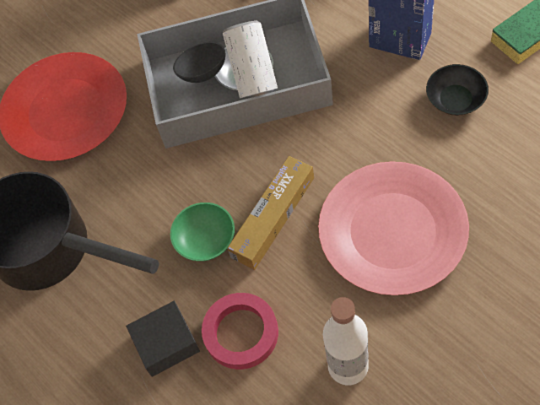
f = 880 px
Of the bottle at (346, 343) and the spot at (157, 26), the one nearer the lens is the bottle at (346, 343).
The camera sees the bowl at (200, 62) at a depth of 157cm.
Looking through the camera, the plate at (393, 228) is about 140cm away.
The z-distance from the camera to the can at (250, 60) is 145cm.
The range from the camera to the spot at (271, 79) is 147cm.
